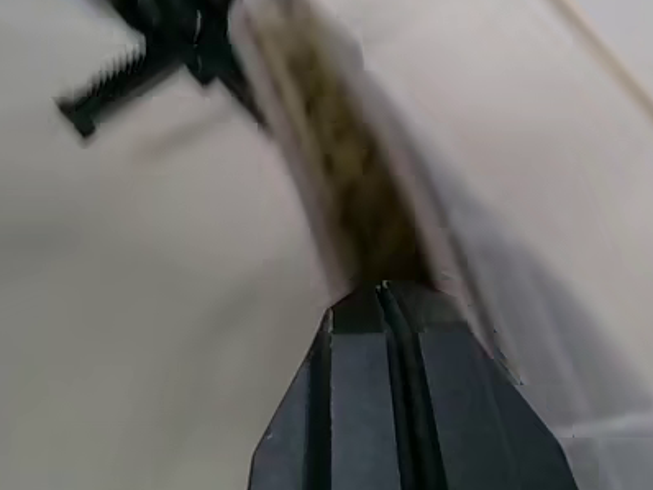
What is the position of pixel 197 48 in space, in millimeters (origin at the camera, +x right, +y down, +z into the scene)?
(-38, -58, 194)

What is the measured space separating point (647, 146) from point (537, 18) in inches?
4.62

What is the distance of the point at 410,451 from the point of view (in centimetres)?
6.3

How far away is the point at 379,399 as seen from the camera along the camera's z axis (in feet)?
0.21

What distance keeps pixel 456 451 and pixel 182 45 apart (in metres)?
0.16

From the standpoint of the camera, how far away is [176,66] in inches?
8.00

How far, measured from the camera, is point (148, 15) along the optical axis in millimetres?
189

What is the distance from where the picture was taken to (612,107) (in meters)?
0.35

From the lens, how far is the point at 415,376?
2.69 inches

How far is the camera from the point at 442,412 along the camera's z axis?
0.06m

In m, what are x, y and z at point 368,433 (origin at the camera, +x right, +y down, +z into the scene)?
(0.004, 0.018, 0.062)

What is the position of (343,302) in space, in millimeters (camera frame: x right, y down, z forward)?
(2, 7, 83)

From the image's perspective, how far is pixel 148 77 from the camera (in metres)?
0.20

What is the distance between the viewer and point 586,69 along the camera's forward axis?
1.201ft
